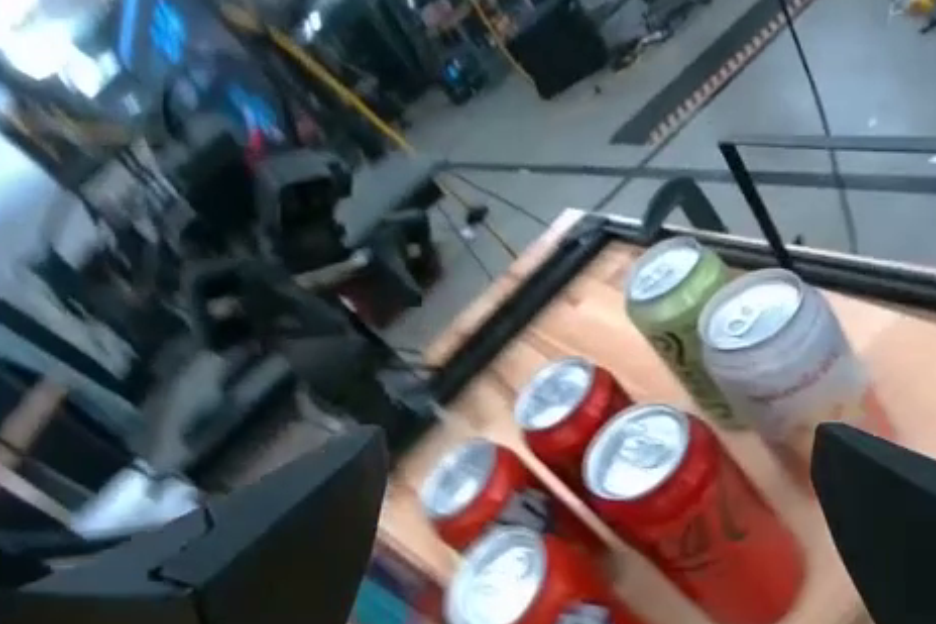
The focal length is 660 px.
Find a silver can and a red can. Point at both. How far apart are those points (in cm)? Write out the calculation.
Silver can: pixel (785, 368), depth ~ 30.2 cm
Red can: pixel (674, 493), depth ~ 27.9 cm
Difference in the image plane ~ 7.7 cm
Depth difference = 30.2 - 27.9 = 2.3 cm
Straight-line distance = sqrt(difference in the image plane**2 + depth difference**2) = sqrt(7.7**2 + 2.3**2) = 8.0 cm
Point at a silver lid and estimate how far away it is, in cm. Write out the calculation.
Position in the image: (634, 459)
Edges: (594, 493), (677, 411)
Size in pixels = sqrt((677 - 594)**2 + (493 - 411)**2) = 117 px
True size ~ 5.4 cm
Distance from the camera = focal length * true size / size in pixels = 660 * 5.4 / 117 = 30.5 cm
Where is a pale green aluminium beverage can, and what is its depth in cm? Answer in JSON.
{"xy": [678, 273], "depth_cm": 38.4}
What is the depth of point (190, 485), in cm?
115.6
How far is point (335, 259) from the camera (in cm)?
49.6
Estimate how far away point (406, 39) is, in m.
4.757
